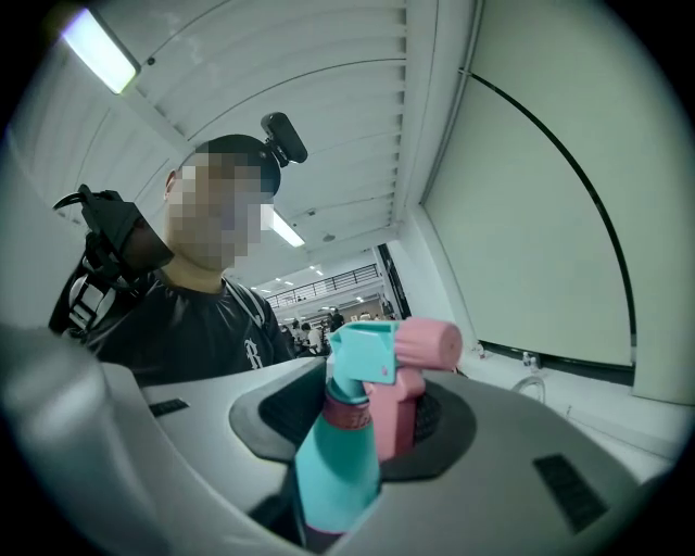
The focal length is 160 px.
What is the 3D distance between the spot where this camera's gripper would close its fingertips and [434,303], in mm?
2730

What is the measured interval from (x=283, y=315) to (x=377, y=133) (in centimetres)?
546.7

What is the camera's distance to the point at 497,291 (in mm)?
1227

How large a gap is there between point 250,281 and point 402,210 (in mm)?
3707

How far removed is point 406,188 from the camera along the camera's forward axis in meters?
1.92

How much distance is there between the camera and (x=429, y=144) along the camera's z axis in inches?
48.99

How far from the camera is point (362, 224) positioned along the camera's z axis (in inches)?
117.73

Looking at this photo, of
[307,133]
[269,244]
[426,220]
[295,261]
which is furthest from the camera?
[295,261]

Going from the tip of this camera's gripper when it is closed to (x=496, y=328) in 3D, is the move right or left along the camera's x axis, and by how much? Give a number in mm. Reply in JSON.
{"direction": "right", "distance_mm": 1509}

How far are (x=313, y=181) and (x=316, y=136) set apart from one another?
58.1cm

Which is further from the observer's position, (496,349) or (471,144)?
(496,349)

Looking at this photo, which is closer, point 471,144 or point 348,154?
point 471,144

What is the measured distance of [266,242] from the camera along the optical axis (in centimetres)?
266.1

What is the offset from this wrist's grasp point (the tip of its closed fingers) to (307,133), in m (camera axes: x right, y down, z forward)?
(-0.388, -1.370, 1.060)

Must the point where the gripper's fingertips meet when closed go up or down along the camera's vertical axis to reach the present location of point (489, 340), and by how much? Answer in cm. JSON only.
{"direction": "down", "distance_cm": 66.2}

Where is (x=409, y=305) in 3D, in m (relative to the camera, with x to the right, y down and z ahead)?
(1.576, 0.736, 4.250)

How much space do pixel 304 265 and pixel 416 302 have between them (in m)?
2.63

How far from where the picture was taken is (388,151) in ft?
5.16

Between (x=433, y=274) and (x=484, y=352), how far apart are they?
123.9 cm

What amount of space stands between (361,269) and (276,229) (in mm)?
4125

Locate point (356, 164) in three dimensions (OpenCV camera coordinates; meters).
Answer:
(0.060, -1.326, 1.677)

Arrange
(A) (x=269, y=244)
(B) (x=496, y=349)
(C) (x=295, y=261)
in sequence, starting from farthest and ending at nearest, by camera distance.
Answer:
(C) (x=295, y=261) > (A) (x=269, y=244) > (B) (x=496, y=349)

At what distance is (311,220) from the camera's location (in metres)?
2.48

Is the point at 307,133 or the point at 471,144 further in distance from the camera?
the point at 307,133

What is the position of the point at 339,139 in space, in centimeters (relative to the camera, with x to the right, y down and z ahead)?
(-12.0, -136.4, 131.9)

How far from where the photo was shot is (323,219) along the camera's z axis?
8.345 feet

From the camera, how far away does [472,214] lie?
49.95 inches
